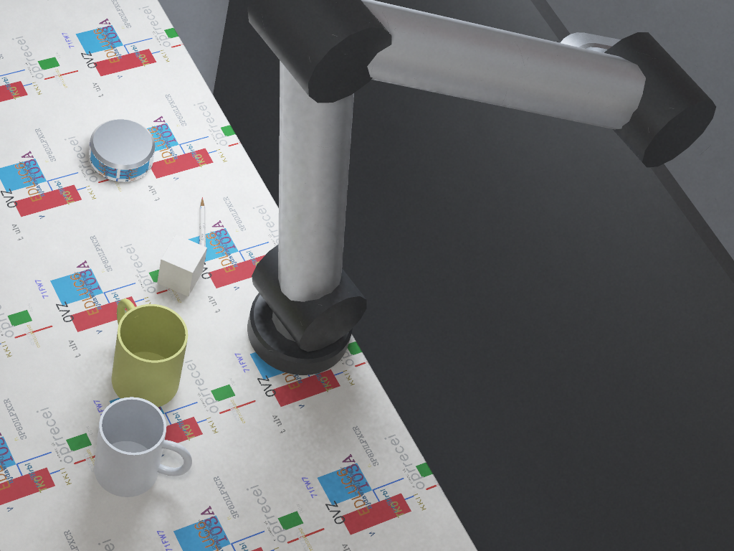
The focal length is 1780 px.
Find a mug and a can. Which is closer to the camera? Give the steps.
Mug: at (133, 435), depth ≈ 210.4 cm
Can: at (121, 150), depth ≈ 232.8 cm
Depths: 210.4 < 232.8
Answer: mug
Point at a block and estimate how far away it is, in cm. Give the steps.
Position in the image: (181, 265)
Opposite edges: (171, 289), (192, 241)
Size in pixels = √((192 − 171)² + (289 − 241)²) = 52 px
Physical size ≈ 6.7 cm
Distance from the camera = focal length × physical size / size in pixels = 1780 × 6.7 / 52 = 229.3 cm
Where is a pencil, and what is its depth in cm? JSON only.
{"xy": [202, 224], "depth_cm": 231.7}
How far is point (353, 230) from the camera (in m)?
3.001
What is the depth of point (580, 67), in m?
1.834
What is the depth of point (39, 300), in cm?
221.1
